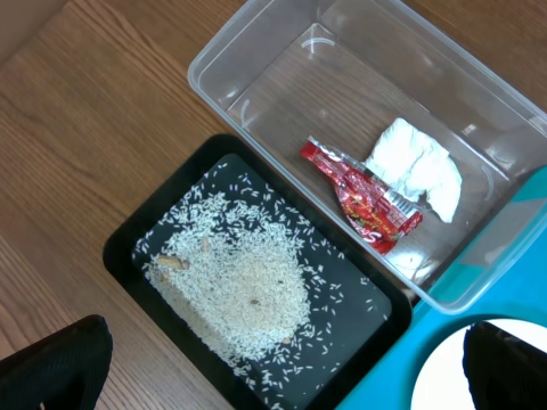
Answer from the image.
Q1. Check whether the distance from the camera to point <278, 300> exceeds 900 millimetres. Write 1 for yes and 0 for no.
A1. 0

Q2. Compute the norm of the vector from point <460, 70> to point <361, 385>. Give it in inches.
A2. 12.5 inches.

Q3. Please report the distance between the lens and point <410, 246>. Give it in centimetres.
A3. 38.7 centimetres.

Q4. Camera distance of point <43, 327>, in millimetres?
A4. 419 millimetres.

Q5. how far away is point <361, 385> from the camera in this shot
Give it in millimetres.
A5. 371 millimetres.

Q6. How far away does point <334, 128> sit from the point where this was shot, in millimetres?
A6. 418 millimetres.

